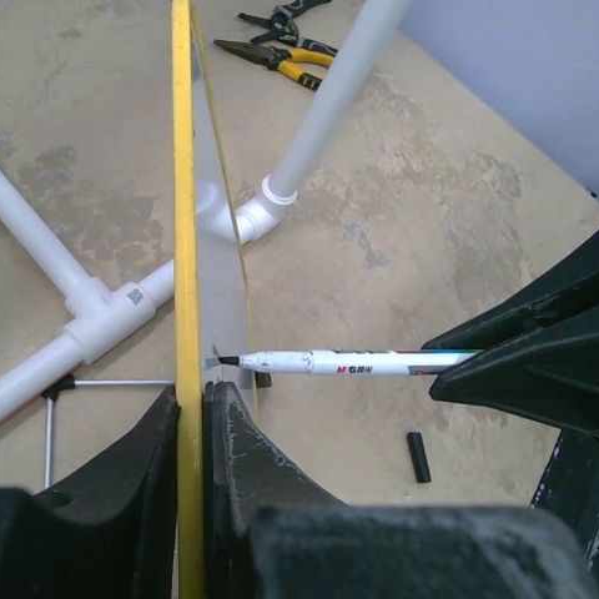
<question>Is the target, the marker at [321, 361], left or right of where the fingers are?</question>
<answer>Right.</answer>
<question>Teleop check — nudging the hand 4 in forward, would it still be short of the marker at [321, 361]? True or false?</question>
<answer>False.</answer>
